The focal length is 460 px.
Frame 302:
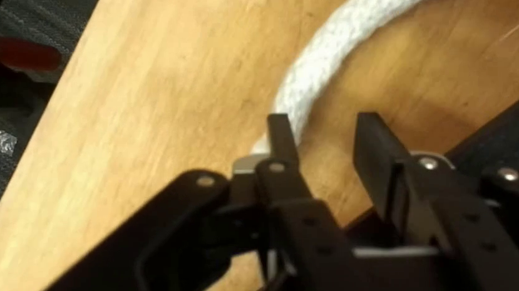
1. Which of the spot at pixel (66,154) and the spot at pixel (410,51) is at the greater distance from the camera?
spot at pixel (66,154)
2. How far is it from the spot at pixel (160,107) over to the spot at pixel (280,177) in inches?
4.8
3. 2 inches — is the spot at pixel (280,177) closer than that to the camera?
no
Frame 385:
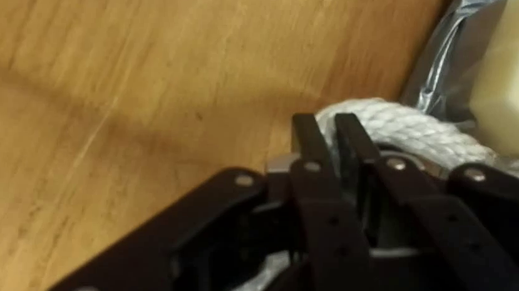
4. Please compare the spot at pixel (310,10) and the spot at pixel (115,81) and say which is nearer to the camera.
spot at pixel (115,81)
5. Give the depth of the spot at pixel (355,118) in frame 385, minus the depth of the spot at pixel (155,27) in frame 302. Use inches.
-2.6
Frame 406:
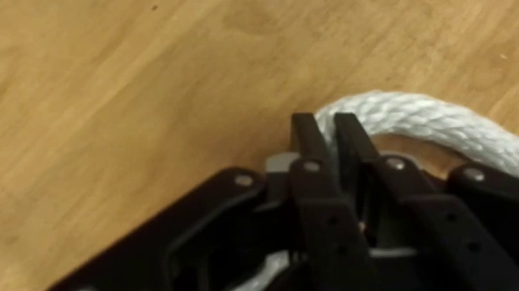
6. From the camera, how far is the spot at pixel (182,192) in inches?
7.3
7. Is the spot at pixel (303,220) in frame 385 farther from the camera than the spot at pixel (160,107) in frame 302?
no
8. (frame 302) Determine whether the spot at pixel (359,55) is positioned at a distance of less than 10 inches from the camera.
yes
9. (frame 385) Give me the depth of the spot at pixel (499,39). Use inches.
7.7
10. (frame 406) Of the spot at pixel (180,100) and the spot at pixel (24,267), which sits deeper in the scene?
spot at pixel (180,100)
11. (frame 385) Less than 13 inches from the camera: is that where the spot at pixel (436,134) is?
yes
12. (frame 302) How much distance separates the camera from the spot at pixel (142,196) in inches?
9.0
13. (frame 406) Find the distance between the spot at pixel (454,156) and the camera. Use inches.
7.7
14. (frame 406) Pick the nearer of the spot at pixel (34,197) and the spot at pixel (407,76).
spot at pixel (34,197)
